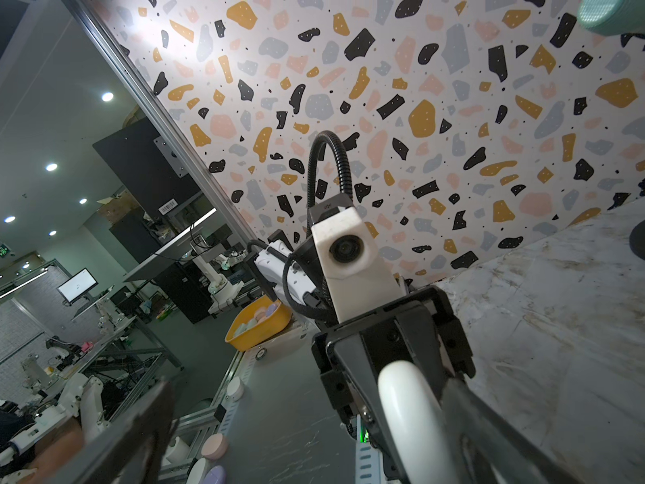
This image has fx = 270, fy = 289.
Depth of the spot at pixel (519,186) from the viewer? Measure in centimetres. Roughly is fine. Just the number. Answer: 59
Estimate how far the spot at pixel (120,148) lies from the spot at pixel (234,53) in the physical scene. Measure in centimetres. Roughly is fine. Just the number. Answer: 39
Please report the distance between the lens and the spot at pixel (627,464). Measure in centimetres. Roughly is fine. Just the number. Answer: 28
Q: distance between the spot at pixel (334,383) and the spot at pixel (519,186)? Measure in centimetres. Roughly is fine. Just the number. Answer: 61
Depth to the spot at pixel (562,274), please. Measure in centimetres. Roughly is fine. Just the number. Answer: 47
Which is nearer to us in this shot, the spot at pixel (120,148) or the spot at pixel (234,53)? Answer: spot at pixel (234,53)
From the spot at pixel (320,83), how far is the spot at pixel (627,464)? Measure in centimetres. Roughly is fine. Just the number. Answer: 66
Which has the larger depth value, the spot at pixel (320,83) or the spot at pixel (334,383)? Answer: spot at pixel (320,83)
